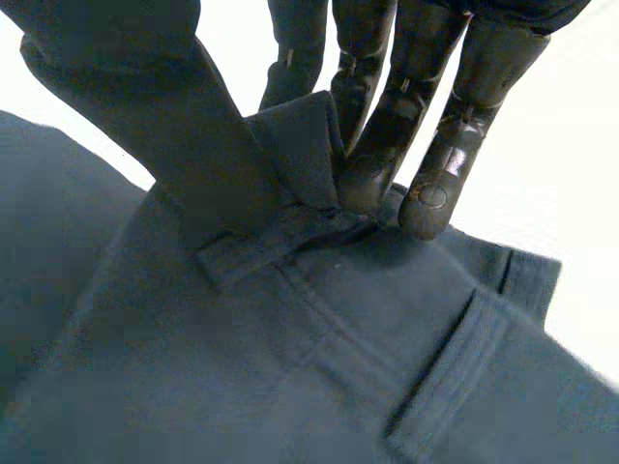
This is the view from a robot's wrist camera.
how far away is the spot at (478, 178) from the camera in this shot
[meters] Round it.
0.75 meters
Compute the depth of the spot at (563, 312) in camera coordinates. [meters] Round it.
0.57 meters
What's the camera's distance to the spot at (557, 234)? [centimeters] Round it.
61 centimeters
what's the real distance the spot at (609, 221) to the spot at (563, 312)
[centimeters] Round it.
16 centimeters
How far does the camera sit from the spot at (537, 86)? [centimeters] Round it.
73 centimeters
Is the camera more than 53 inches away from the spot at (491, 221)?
no
